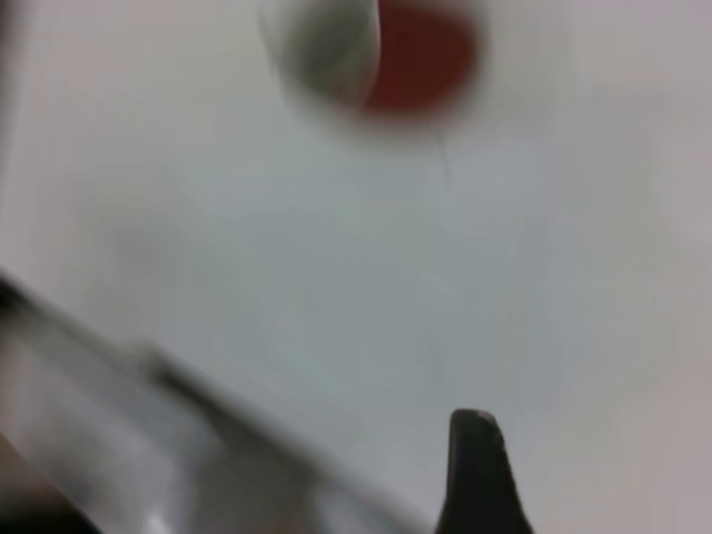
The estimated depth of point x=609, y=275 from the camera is thirty-three centimetres.
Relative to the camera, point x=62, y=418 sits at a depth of seventy centimetres.
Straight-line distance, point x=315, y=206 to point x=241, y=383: fifteen centimetres.
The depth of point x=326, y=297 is forty-five centimetres.
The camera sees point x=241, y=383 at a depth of fifty-two centimetres.
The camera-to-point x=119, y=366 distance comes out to sixty-two centimetres.
